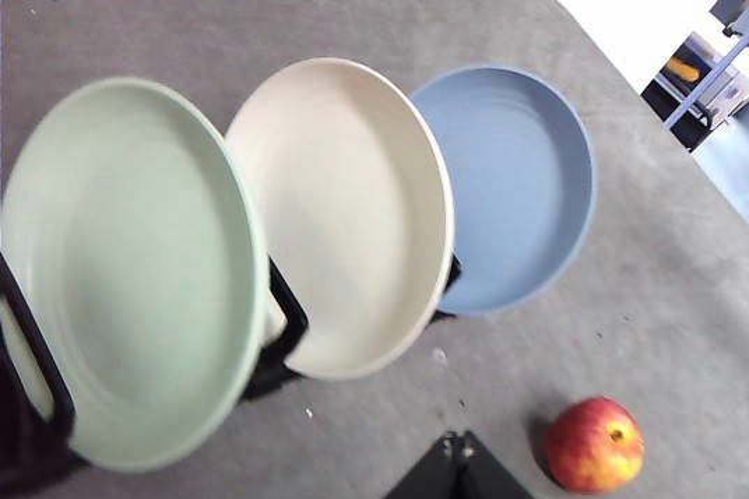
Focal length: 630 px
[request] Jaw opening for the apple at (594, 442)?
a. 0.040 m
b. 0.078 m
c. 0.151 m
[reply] b
